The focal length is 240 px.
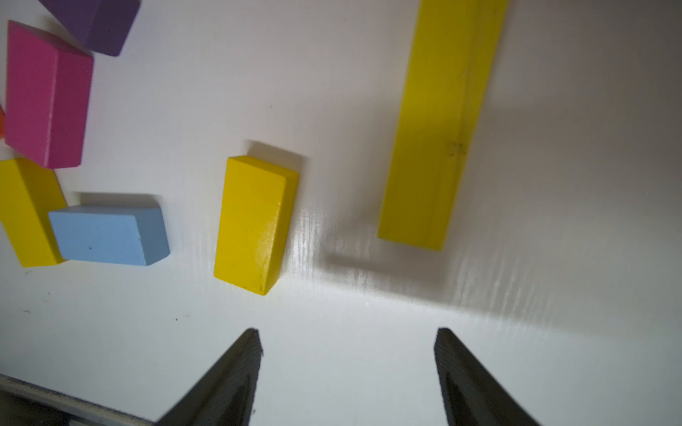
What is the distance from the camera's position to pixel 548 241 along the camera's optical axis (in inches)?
4.30

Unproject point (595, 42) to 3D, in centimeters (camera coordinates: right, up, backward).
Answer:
(9.7, 6.0, -9.1)

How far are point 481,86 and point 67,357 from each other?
0.995 ft

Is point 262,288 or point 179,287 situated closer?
point 262,288

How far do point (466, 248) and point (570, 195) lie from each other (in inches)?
1.84

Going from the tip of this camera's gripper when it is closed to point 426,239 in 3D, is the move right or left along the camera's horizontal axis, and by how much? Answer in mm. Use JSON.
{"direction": "right", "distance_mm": 37}

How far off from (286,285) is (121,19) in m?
0.143

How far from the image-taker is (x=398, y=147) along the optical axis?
9.8cm

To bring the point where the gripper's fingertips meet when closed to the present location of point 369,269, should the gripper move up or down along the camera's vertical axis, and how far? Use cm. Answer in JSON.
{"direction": "up", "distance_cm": 2.2}

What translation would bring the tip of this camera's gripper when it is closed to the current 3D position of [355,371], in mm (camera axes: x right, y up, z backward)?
(8, -37, -45)

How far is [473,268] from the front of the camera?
0.118 m

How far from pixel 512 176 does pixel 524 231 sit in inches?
0.99

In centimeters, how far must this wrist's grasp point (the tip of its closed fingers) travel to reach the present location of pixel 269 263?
5.1

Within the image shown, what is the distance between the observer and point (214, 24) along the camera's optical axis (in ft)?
0.356

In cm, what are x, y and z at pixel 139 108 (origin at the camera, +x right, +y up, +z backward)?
(-10.4, 5.0, -12.3)

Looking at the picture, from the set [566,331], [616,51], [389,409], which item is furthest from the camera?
[389,409]

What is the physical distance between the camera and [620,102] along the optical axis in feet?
0.306

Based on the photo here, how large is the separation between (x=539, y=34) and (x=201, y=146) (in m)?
0.155

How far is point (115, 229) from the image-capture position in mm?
127

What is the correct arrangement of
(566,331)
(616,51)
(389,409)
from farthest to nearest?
(389,409) > (566,331) > (616,51)

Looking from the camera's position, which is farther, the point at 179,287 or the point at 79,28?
the point at 179,287

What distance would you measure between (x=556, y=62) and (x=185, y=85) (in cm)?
16.3

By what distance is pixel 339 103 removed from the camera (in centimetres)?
10.7

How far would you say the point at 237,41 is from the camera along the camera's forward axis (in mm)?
108

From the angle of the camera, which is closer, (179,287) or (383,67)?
(383,67)

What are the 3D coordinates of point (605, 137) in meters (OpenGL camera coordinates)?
(0.107, 0.028, -0.096)

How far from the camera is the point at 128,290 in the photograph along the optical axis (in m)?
0.151
